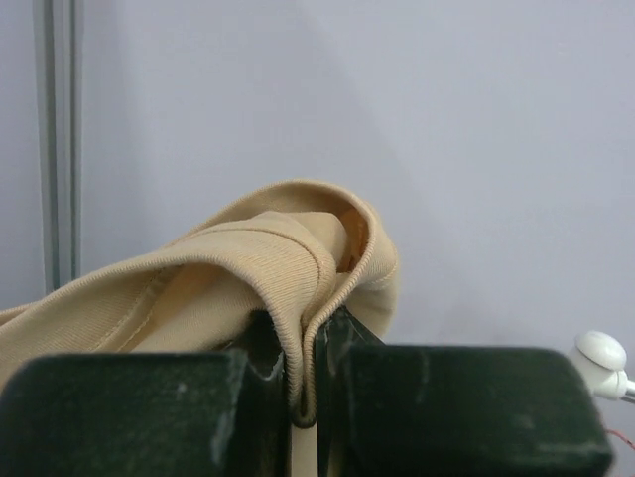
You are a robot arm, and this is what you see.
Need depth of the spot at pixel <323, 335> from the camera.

9.2cm

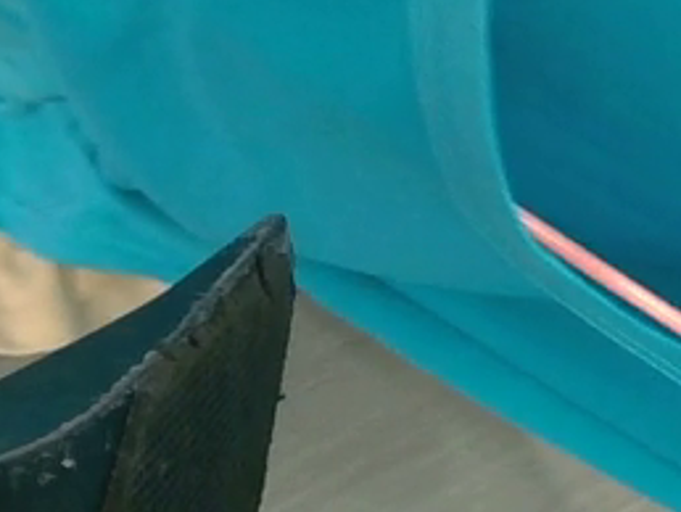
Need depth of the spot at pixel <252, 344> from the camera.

13.3cm

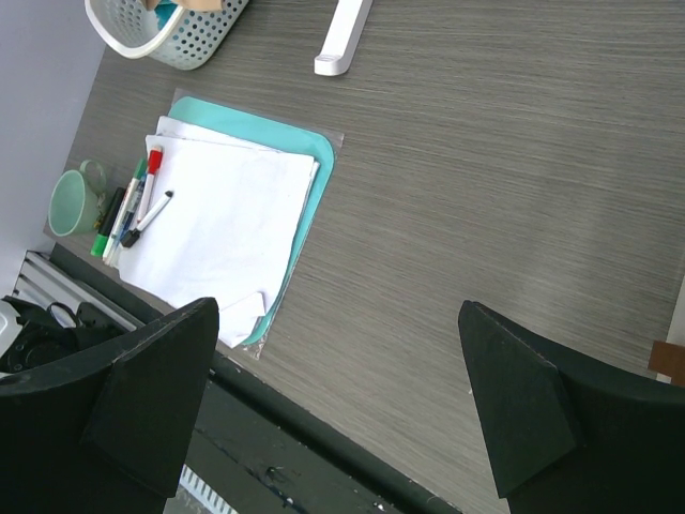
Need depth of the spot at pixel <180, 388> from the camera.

11.6cm

